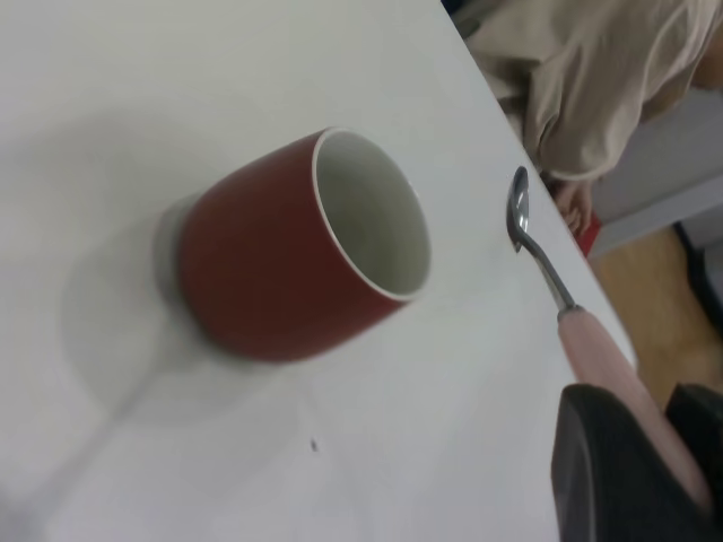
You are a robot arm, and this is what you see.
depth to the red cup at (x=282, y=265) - 10.6in
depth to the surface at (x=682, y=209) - 57.0in
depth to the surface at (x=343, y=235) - 13.7in
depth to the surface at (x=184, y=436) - 11.1in
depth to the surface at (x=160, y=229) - 12.3in
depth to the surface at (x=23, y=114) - 11.0in
